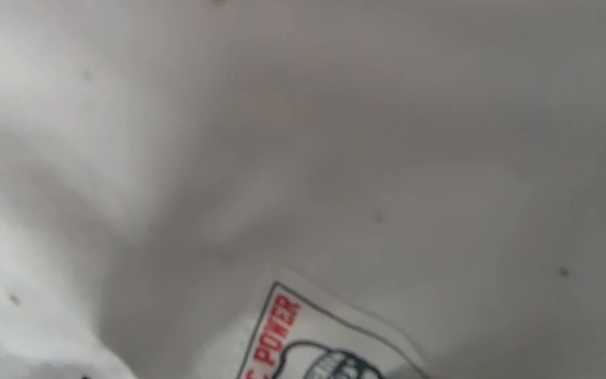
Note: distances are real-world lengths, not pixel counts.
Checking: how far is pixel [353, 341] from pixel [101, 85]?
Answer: 6.3 centimetres
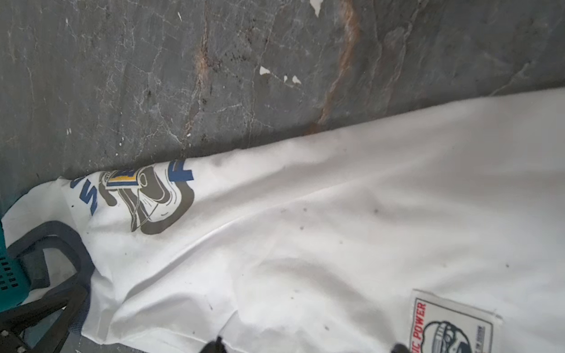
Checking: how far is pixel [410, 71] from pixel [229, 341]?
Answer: 20.6 centimetres
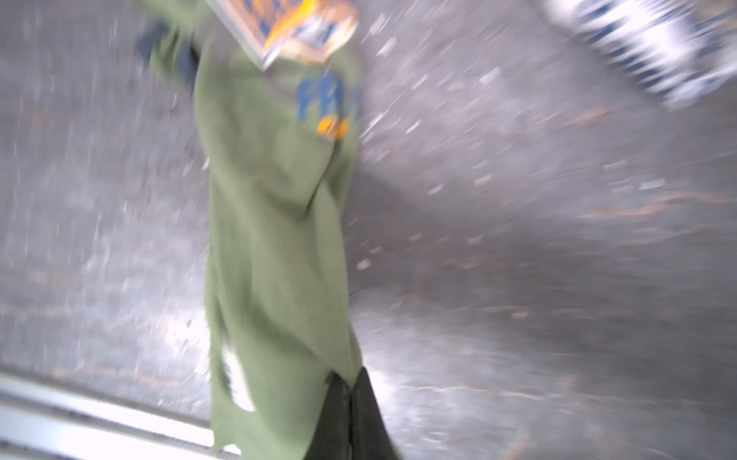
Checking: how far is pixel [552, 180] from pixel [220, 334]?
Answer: 33.7 centimetres
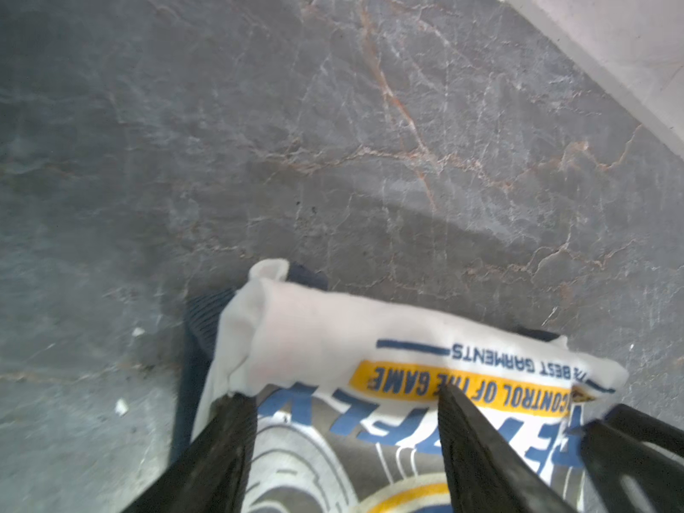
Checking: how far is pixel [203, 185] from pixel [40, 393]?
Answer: 7.8 centimetres
